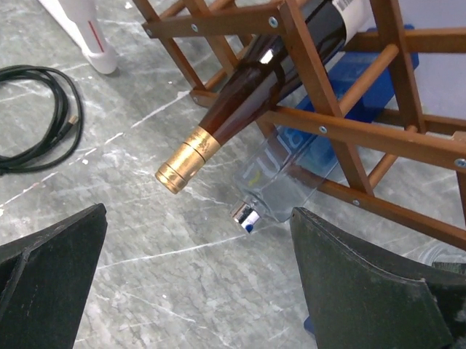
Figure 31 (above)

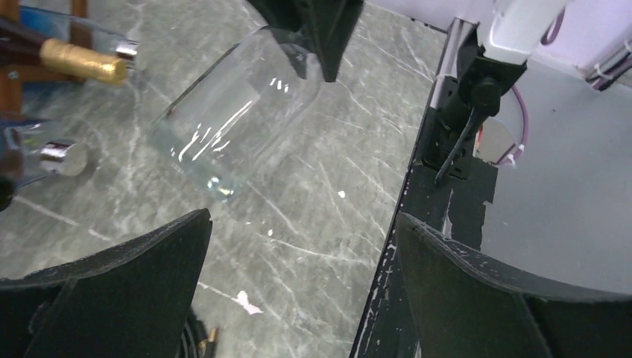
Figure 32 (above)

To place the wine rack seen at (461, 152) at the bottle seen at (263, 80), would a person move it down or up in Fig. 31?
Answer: up
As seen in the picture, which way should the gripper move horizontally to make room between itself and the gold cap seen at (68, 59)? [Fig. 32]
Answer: right
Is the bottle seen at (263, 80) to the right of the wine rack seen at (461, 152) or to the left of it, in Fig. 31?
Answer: left
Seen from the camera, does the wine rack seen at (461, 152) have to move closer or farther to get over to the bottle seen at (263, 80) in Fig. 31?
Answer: farther
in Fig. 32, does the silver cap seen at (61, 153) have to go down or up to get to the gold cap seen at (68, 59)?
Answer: up
